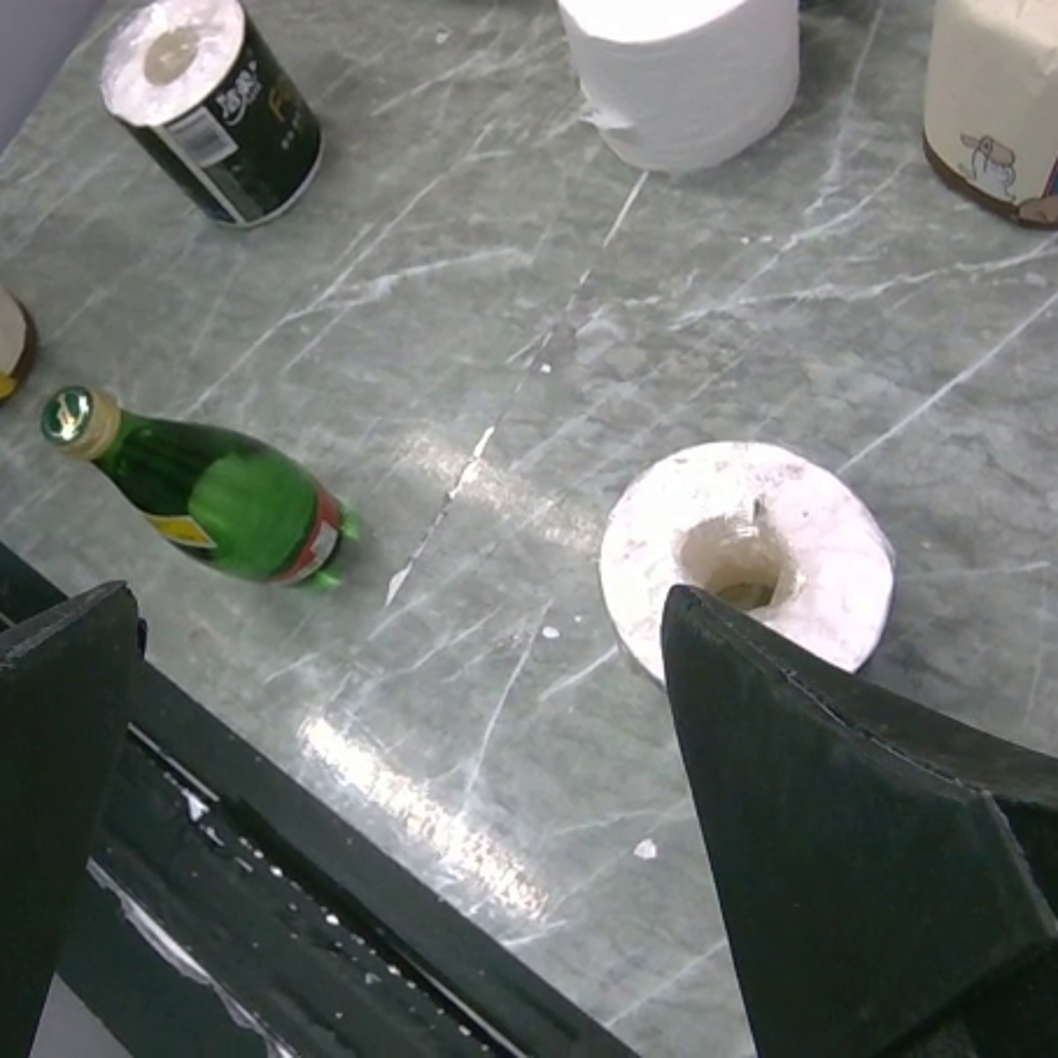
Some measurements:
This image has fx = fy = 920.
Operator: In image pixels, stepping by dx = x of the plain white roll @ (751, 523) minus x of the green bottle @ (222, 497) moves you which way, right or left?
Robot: right
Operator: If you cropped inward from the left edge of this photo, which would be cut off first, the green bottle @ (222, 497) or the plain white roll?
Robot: the green bottle
